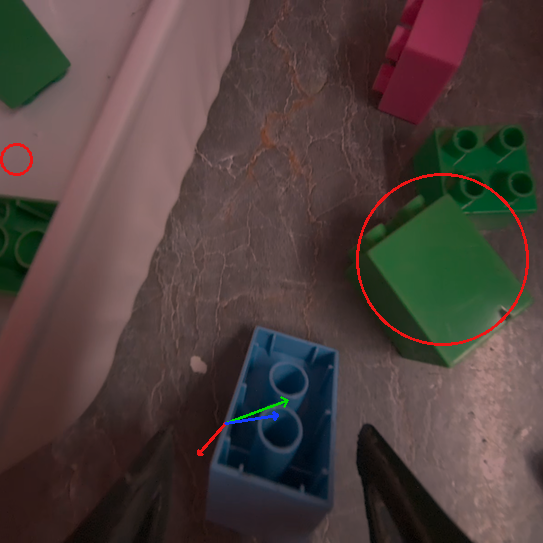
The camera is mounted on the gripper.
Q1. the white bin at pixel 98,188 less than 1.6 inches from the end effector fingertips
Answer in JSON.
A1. {"estimate": false}

